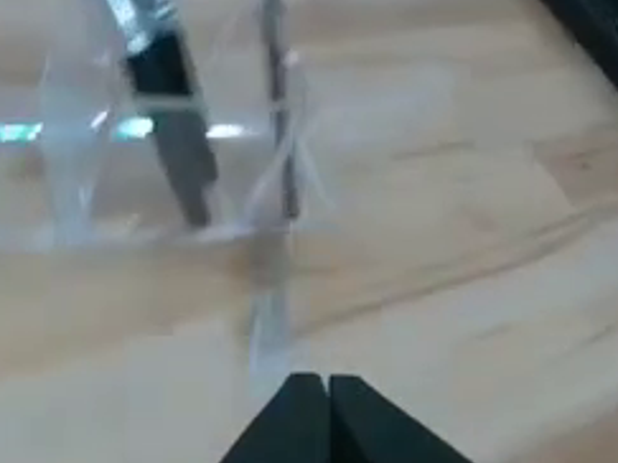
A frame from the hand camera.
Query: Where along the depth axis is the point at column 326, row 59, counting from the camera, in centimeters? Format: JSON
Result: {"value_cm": 42.5}
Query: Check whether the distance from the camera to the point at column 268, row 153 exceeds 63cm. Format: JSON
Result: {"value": false}
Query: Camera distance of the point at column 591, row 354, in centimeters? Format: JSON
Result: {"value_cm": 37.6}
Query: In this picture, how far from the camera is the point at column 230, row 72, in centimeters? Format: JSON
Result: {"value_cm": 39.0}
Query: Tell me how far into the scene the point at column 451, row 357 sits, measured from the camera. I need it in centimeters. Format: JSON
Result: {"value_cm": 34.2}
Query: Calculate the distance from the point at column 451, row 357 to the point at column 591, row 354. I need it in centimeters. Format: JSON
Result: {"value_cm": 7.6}
